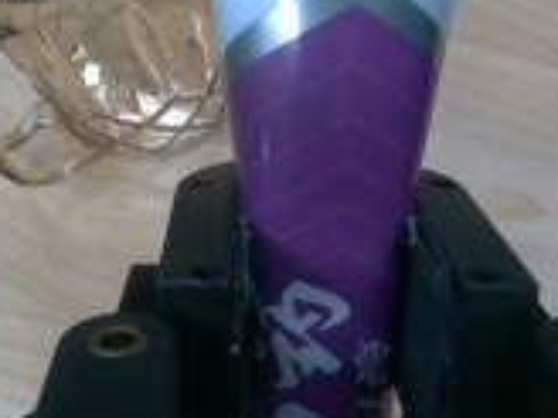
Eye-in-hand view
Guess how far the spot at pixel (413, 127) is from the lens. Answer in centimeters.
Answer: I'd say 8.4 cm.
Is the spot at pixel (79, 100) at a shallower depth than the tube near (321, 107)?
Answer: No.
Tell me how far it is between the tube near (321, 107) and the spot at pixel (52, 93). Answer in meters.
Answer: 0.150 m or so.
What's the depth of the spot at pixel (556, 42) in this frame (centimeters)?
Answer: I'd say 26.0 cm.
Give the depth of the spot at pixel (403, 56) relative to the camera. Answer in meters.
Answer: About 0.081 m from the camera.
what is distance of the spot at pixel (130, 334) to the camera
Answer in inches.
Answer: Depth: 2.9 in.
